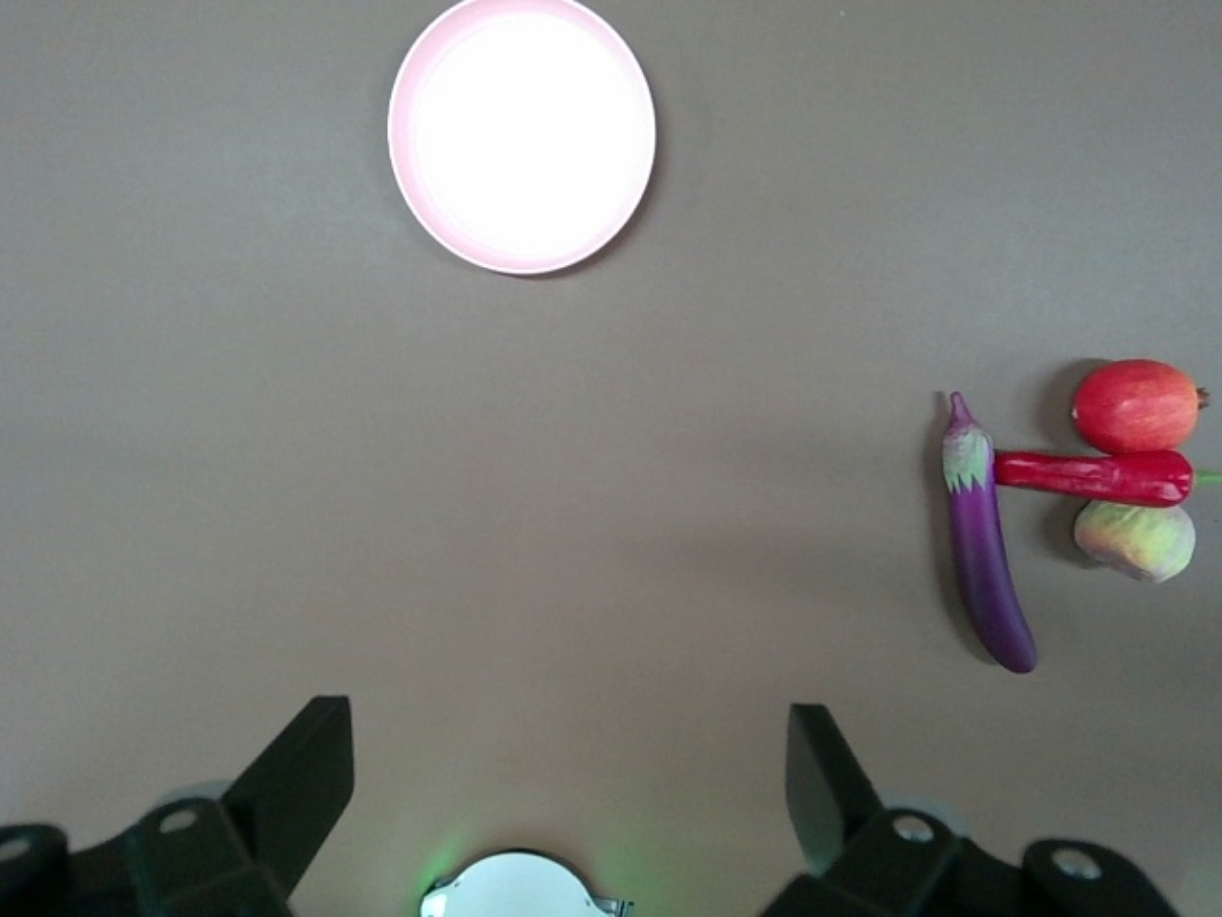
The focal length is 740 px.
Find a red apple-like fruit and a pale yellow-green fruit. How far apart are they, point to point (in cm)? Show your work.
Red apple-like fruit: at (1135, 405), depth ≈ 54.3 cm
Pale yellow-green fruit: at (1135, 539), depth ≈ 56.1 cm
Gap in the image plane ≈ 10.2 cm
Depth gap = 56.1 − 54.3 = 1.8 cm
Distance = √(gap in the image plane² + depth gap²) = √(10.2² + 1.8²) = 10.4 cm
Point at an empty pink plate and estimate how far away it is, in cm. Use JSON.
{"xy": [522, 134], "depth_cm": 55.6}
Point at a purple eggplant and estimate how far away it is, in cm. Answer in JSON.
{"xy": [991, 564], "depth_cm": 59.5}
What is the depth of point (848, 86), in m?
0.554
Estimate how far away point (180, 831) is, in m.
0.101
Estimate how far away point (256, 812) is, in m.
0.114
